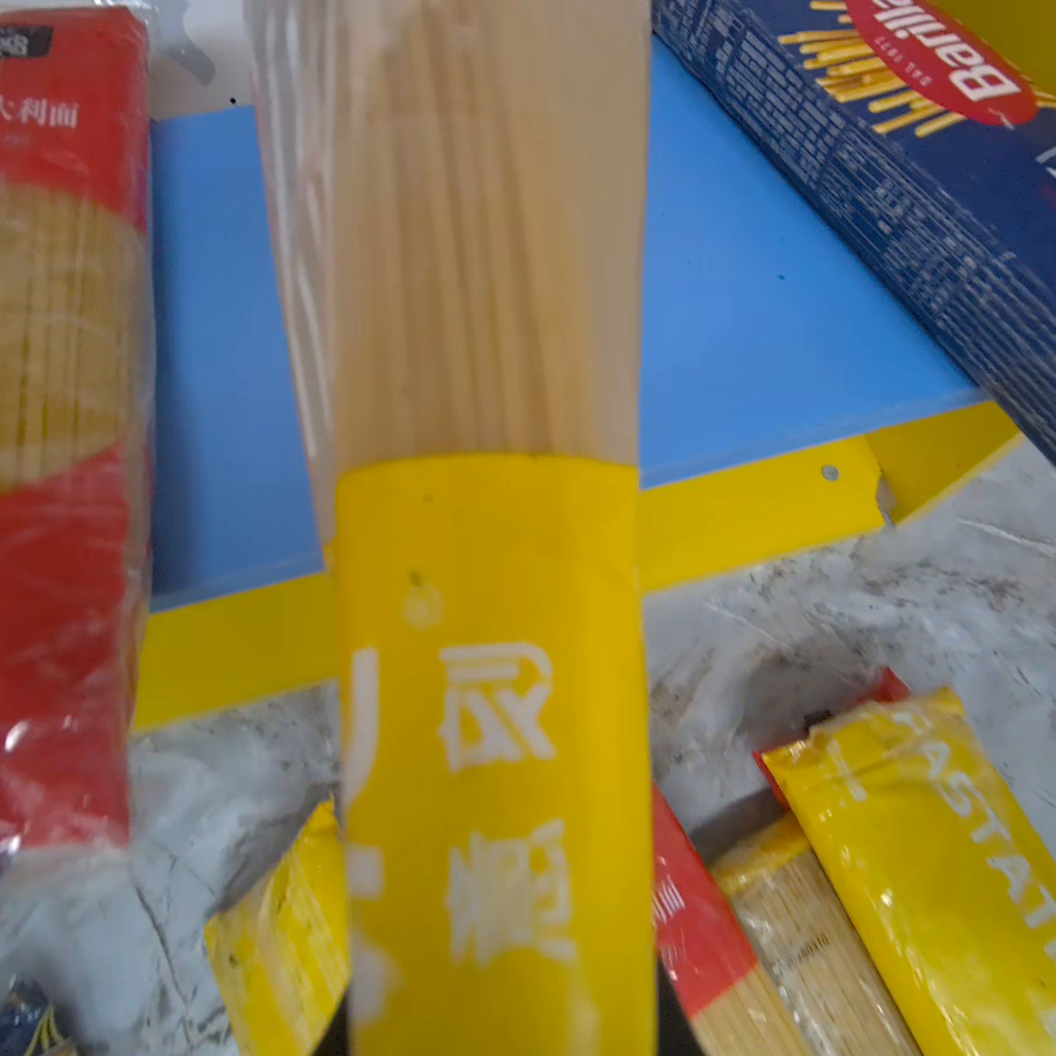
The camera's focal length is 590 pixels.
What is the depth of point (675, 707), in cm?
30.6
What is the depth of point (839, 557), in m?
0.335
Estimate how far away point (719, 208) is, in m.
0.230
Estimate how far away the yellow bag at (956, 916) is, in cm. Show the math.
Physical size: about 7.9 cm
Edges: (878, 967), (1050, 857)
Apparent size = sqrt((1050 - 878)^2 + (967 - 857)^2) = 204 px
Depth = focal length * physical size / apparent size = 590 * 7.9 / 204 = 22.8 cm
